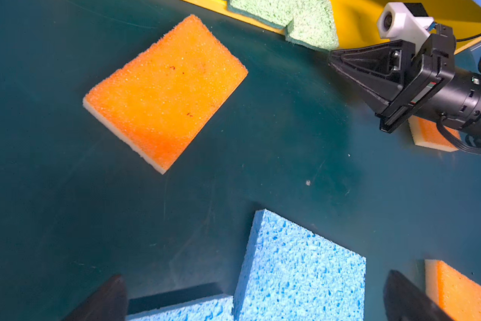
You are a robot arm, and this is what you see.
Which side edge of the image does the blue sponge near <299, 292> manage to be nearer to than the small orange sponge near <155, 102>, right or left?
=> right
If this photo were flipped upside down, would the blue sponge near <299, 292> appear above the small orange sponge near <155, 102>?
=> yes
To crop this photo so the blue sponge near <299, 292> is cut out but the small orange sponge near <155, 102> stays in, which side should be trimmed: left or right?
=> right
